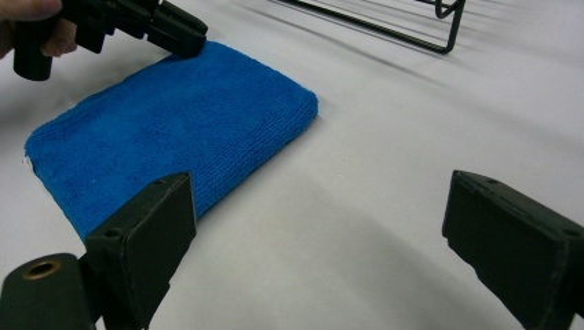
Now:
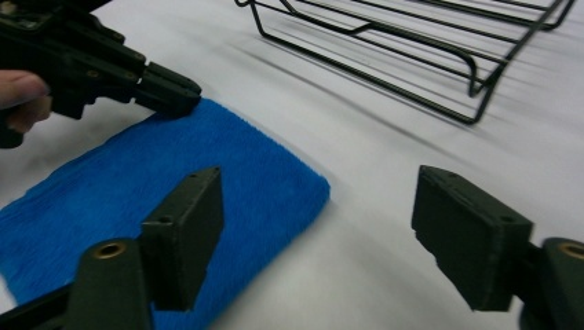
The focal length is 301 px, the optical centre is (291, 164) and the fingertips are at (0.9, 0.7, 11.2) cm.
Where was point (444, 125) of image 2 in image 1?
[420, 56]
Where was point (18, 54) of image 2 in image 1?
out of view
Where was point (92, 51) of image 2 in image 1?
out of view
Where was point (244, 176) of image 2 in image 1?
[245, 96]
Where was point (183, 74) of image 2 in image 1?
[191, 14]
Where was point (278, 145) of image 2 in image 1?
[274, 70]
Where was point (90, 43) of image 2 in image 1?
out of view
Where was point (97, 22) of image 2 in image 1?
out of view
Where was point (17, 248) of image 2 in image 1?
[51, 158]
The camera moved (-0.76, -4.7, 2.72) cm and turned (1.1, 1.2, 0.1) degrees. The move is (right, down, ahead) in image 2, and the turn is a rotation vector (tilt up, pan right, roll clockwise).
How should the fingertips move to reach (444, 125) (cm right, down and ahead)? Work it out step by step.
In image 1: (420, 56)
Lens distortion: small
Without the rotation = (420, 56) rotated by (-1.1, -1.2, -0.1) degrees = (412, 63)
Disparity in y = 63 - 125 = -62 px
Pixels from centre = 63 - 164 = -101 px
Depth = (focal length × move down - pixels from centre × move ahead) / disparity = (301 × (-4.7) - (-101) × 2.72) / (-62) = (-1414.7 - (-274.72)) / (-62) = -1139.98 / (-62) = 18.4 cm
Right of the camera = (x - centre x) × depth / focal length = (444 - 291) × 18.4 / 301 = 9.4 cm
Down from the camera = (y - centre y) × depth / focal length = (125 - 164) × 18.4 / 301 = -2.4 cm
Offset = (right, down, depth) - fingertips = (9.4, -2.4, 18.4) - (0.9, 0.7, 11.2) = (8.5, -3.1, 7.2) cm
Would closing now pinch that exact spot? no
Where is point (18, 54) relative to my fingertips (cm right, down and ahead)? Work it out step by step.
In image 1: out of view, so can't triangulate
Depth ≈ 15.8 cm
Right of the camera ≈ -14.5 cm
Down from the camera ≈ -5.9 cm
Offset = (right, down, depth) - fingertips = (-14.5, -5.9, 15.8) - (0.9, 0.7, 11.2) = (-15.4, -6.6, 4.6) cm
Would closing now pinch that exact spot? no
